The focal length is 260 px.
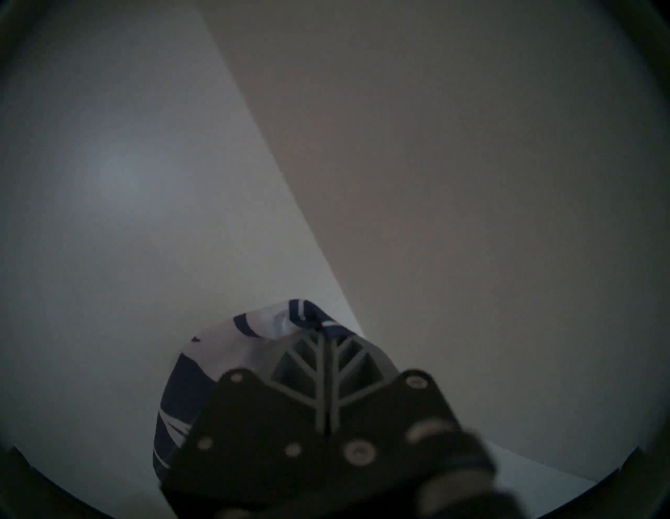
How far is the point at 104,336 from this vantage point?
0.256 meters

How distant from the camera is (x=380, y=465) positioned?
0.159 feet

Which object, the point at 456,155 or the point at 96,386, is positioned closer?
the point at 456,155

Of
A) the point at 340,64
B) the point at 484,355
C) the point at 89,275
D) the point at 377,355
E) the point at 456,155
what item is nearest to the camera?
the point at 377,355

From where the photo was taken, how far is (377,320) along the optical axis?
425 millimetres

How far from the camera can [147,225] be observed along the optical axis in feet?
0.916

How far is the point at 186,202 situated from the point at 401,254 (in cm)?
27.0

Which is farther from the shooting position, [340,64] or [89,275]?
[89,275]

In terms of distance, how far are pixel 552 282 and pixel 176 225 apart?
1.290 feet

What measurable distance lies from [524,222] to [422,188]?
3.53 inches

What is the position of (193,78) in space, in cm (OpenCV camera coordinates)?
(-17.7, -22.9, 28.8)

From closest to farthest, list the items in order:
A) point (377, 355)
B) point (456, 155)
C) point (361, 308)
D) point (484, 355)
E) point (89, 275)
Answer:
point (377, 355) < point (456, 155) < point (89, 275) < point (484, 355) < point (361, 308)

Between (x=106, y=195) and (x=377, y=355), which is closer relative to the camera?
(x=377, y=355)

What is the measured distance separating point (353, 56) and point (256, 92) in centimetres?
16.0

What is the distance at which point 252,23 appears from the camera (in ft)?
0.831

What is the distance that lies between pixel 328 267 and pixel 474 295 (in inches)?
9.50

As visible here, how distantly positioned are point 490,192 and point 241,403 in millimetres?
212

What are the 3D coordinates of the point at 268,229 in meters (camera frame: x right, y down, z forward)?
(-0.092, -0.039, 0.371)

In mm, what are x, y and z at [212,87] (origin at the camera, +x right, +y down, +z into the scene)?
(-156, -222, 304)

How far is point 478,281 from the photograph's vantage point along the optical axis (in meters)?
0.240

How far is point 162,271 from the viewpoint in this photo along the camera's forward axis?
0.964ft

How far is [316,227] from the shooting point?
0.395m

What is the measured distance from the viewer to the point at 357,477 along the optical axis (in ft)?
0.151
